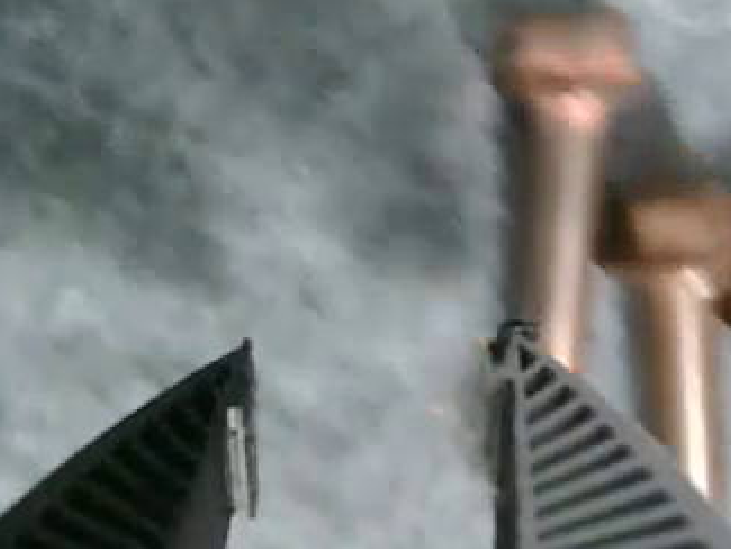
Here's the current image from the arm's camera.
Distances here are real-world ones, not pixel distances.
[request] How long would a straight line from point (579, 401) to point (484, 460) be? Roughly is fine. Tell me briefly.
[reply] Straight line: 4cm.
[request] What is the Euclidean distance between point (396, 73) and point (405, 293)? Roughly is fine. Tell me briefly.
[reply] approx 3cm
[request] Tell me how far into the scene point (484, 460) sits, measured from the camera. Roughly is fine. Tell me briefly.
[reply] Roughly 15cm from the viewpoint.
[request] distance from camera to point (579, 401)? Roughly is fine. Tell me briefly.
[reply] Around 11cm.
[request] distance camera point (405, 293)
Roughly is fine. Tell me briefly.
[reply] Its depth is about 14cm.
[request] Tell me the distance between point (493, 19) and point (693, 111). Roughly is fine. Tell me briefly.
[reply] Estimated: 3cm.
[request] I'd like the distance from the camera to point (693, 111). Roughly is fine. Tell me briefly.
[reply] Approximately 14cm.
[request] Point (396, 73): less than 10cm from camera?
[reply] No.
